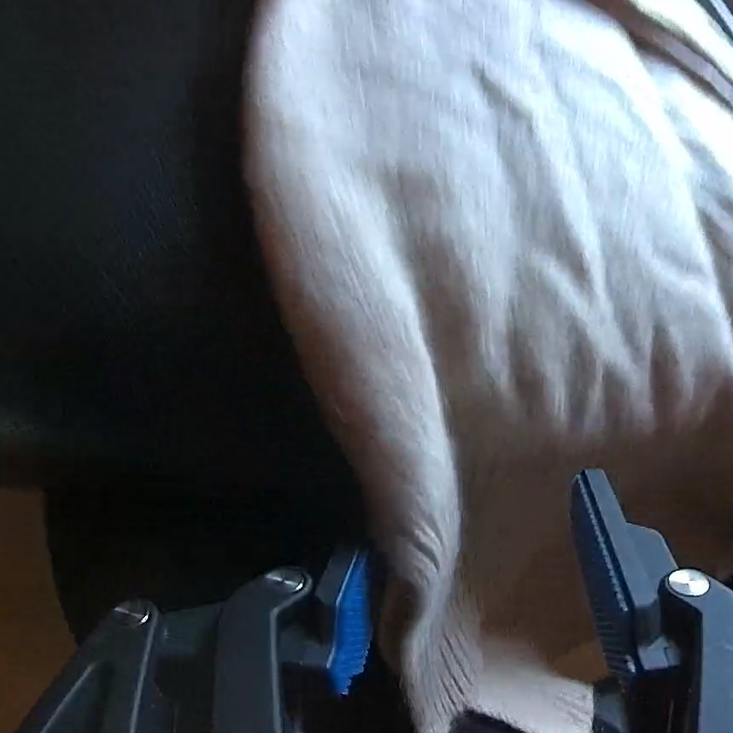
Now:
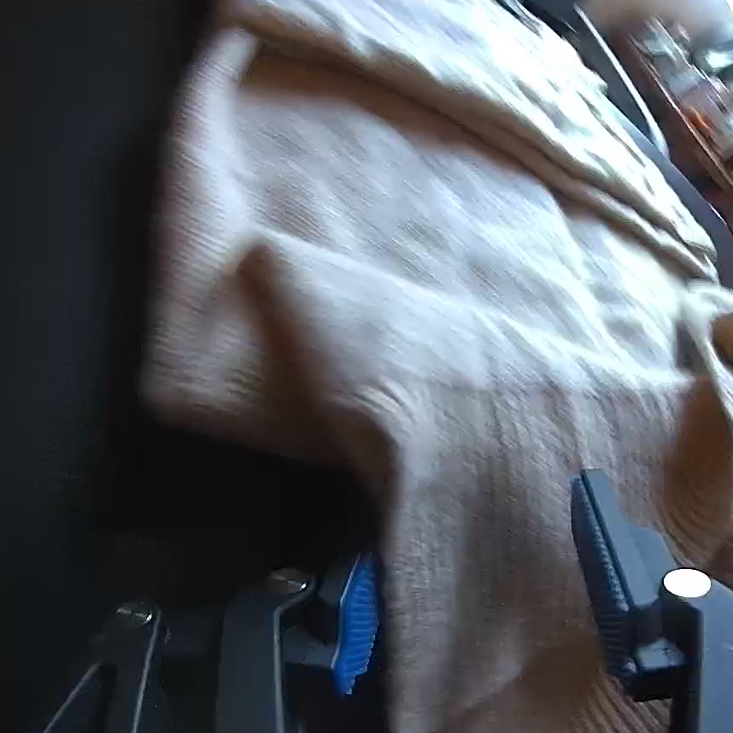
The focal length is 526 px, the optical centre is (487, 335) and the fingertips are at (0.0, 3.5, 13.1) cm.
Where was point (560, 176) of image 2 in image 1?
[631, 18]
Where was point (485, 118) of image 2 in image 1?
out of view
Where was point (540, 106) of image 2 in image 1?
out of view
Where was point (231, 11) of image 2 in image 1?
out of view
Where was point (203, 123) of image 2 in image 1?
out of view
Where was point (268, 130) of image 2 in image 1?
out of view
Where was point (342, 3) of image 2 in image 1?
out of view
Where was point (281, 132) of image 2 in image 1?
out of view
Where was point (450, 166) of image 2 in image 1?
out of view
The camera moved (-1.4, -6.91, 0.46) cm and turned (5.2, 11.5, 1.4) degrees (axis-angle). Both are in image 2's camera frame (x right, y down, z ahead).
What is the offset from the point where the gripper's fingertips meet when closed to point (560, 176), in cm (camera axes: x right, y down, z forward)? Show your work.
In image 1: (631, 18)
Lens distortion: too large to triangulate
Depth by eye ~ 27.6 cm
Right of the camera ~ 4.0 cm
Down from the camera ~ -8.7 cm
From the fingertips = (right, down, depth) - fingertips = (4.0, -8.7, 27.6) - (0.0, 3.5, 13.1) = (4.0, -12.2, 14.5) cm
Would closing now pinch that exact spot? no
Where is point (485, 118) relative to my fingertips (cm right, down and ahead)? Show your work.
In image 1: out of view, so can't triangulate
Depth by eye ~ 22.8 cm
Right of the camera ~ -0.1 cm
Down from the camera ~ -10.0 cm
From the fingertips = (right, down, depth) - fingertips = (-0.1, -10.0, 22.8) - (0.0, 3.5, 13.1) = (-0.1, -13.5, 9.7) cm
Would closing now pinch that exact spot? no
